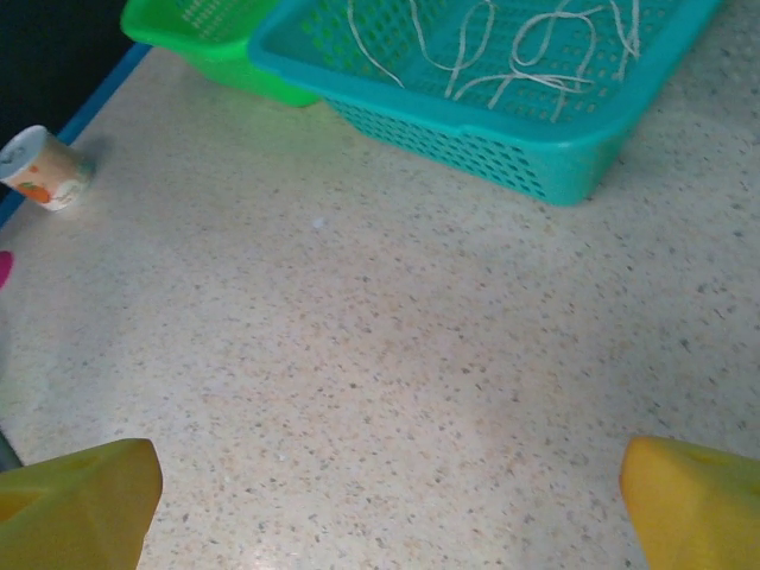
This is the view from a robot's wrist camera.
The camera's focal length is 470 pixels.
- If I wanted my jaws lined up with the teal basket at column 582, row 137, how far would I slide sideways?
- right: 0.08 meters
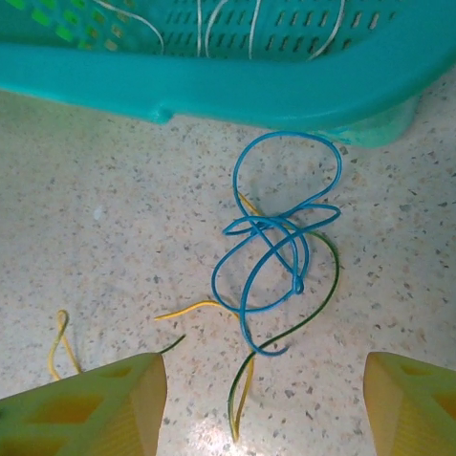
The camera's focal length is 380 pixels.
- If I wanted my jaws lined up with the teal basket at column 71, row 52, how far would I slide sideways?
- left: 0.06 meters
